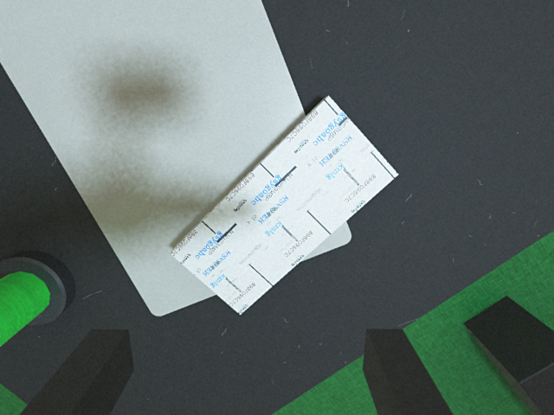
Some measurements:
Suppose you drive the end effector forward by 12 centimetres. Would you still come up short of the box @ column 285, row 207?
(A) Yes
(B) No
A
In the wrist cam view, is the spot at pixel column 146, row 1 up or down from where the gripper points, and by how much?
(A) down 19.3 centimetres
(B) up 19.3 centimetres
B
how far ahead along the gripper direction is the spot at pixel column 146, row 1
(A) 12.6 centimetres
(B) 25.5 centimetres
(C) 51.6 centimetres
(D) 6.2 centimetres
B
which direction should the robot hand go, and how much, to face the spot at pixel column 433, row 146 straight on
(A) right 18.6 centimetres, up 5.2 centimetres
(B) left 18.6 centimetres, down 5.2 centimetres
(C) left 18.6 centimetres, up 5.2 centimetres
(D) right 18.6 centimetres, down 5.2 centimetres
A
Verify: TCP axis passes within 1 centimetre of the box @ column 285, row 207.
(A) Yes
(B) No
B
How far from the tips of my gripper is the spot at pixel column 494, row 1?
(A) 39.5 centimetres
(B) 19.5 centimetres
A
